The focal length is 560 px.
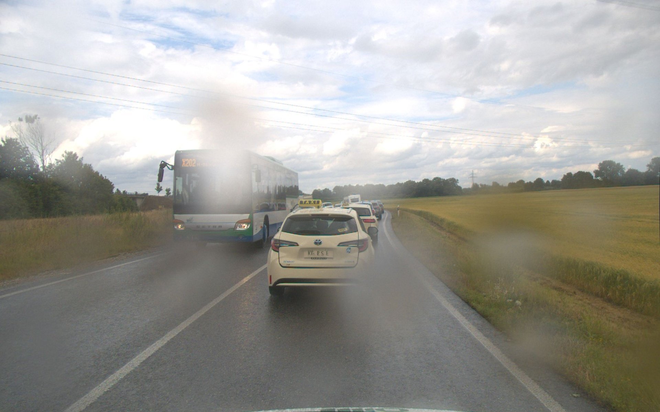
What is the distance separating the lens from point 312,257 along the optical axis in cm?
824

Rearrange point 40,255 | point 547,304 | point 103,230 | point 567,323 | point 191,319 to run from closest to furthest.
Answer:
point 567,323
point 191,319
point 547,304
point 40,255
point 103,230

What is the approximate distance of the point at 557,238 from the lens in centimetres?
2394

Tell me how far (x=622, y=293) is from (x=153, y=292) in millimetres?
10207

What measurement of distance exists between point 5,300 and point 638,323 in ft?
35.9

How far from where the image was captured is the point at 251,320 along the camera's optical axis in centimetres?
741

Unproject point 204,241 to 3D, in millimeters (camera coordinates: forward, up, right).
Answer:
(17691, -1169, -4184)

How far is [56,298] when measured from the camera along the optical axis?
29.8ft

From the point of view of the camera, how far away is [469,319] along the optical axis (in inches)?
291

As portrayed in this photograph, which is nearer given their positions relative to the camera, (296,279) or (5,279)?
(296,279)

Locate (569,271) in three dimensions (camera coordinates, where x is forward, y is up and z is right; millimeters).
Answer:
(15850, -1867, 6679)

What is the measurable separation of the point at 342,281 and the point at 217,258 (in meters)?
8.28

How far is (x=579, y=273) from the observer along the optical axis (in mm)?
15103

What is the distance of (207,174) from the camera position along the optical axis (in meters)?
17.9

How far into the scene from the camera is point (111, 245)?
2256 cm

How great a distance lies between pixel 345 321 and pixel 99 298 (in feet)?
13.4

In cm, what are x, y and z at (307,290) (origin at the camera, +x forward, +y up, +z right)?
(969, -147, -48)

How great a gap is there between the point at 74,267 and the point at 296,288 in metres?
8.17

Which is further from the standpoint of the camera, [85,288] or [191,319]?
[85,288]

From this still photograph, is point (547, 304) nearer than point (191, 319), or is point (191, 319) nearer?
point (191, 319)

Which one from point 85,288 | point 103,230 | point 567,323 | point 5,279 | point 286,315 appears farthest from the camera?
point 103,230

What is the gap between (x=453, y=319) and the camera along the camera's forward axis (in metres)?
7.49

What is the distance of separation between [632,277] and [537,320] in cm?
648
